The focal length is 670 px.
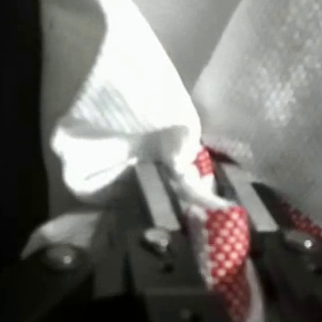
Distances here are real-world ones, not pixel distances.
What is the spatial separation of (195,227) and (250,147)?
39mm

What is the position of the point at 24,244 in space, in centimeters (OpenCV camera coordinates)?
(-4.0, 2.5, 19.5)

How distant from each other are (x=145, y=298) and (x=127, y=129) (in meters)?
0.06

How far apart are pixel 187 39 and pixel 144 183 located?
43mm

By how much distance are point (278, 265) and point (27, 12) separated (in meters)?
0.10

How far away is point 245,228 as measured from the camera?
0.14m

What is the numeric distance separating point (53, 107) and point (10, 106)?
30 millimetres

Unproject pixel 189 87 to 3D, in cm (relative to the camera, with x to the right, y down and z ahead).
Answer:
(0.7, -2.0, 18.0)

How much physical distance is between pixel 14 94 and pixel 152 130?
5.1 centimetres

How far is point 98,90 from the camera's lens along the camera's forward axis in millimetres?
156

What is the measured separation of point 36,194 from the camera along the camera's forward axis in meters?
0.20

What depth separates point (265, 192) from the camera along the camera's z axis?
155 mm

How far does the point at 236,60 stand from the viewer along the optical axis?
17.1 cm

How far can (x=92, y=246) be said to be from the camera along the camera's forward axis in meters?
0.15

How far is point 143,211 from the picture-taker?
152 millimetres

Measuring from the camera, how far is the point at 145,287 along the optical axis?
11.2cm

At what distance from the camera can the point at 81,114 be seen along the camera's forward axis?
0.16 meters

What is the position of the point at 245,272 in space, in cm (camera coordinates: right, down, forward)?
(1.6, 2.2, 13.7)
